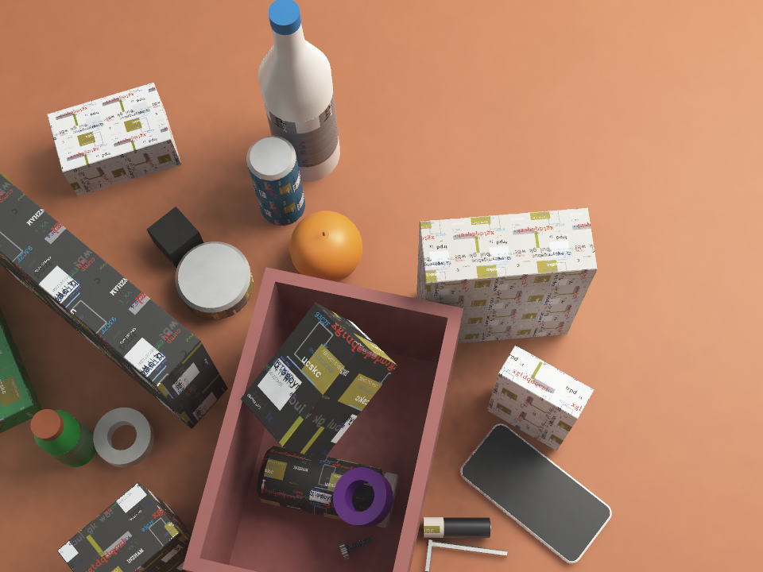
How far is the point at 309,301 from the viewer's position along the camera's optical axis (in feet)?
3.813

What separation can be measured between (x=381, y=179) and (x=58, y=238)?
0.397 metres

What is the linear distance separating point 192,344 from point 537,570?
435mm

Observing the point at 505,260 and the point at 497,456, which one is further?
the point at 497,456

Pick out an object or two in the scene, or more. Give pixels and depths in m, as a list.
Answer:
- bottle (300, 94): 1.163 m

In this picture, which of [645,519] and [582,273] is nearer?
[582,273]

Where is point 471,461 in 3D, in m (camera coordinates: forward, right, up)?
(1.226, 0.097, -0.190)

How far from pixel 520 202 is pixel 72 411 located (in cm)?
56.2

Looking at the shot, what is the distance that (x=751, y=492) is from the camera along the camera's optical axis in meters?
1.218

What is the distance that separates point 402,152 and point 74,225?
15.59 inches

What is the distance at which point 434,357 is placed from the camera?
1250 millimetres

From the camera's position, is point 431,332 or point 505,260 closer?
point 505,260

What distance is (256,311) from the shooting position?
111.6cm

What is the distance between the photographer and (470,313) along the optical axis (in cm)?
117.9

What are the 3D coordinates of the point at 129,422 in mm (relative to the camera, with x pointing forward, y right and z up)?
(1235, -273, -148)

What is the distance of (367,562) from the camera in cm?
119.7

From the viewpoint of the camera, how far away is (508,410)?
120.3 cm

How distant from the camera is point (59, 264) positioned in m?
1.117
